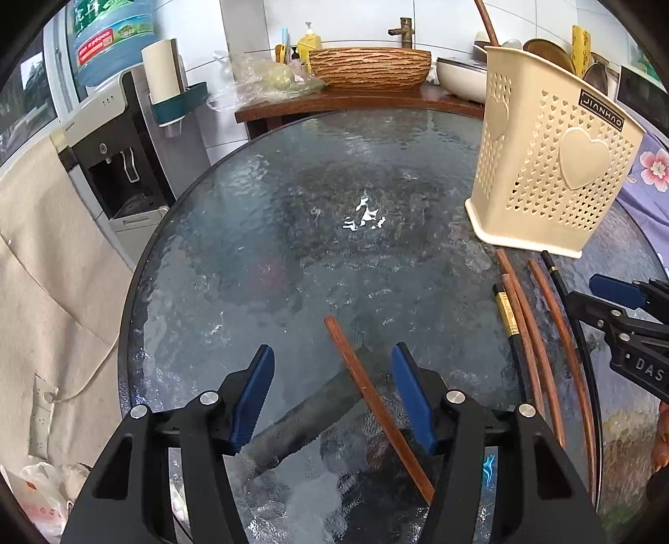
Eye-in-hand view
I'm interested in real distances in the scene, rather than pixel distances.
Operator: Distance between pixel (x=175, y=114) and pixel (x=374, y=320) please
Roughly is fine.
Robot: 65 cm
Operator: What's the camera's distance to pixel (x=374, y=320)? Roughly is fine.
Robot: 15 cm
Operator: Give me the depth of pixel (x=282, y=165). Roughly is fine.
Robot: 29 cm
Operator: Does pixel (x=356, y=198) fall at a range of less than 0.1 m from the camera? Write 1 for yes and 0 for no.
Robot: 0
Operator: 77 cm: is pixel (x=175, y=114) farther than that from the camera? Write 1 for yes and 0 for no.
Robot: 0
